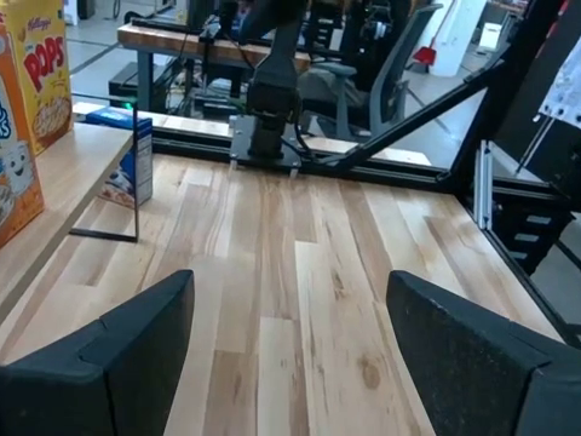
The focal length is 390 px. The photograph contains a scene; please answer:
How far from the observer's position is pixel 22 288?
21.4cm

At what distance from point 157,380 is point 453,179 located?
753 mm

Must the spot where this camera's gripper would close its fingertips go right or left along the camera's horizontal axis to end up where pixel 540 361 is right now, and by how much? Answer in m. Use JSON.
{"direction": "right", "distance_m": 0.037}

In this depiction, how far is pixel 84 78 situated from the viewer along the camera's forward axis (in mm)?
3075

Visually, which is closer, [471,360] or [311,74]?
[471,360]

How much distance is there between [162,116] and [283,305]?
0.554 metres

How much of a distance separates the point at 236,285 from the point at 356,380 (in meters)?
0.164

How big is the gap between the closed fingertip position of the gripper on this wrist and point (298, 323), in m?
0.326

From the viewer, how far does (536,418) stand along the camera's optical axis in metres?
0.060

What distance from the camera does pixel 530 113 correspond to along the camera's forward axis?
3.185 meters

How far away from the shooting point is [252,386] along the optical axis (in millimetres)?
349

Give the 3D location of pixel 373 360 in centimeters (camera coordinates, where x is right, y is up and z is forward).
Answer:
(8.3, -14.4, 40.3)

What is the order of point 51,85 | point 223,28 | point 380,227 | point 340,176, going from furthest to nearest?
point 223,28
point 340,176
point 380,227
point 51,85

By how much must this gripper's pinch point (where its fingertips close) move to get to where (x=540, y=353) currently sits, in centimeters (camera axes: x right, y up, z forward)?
(3.9, -0.2, -4.4)

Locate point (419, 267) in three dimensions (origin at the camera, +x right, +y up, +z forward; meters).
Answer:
(0.175, -0.067, 0.551)

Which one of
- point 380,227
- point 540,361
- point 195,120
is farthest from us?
point 195,120

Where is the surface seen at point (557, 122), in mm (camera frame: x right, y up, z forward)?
(1918, 686, 2965)

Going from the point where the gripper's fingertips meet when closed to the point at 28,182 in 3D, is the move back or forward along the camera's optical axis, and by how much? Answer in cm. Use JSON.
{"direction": "forward", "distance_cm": 13.3}

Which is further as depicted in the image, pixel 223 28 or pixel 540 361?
pixel 223 28

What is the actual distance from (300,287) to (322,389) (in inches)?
5.21

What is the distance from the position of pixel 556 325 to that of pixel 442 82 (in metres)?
5.343

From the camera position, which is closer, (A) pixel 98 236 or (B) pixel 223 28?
(A) pixel 98 236

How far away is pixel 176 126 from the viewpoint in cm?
78.2

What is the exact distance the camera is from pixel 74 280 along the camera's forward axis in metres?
0.407

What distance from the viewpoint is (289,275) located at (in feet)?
1.583

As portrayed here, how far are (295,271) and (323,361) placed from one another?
130mm

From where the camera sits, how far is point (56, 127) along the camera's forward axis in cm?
34.7
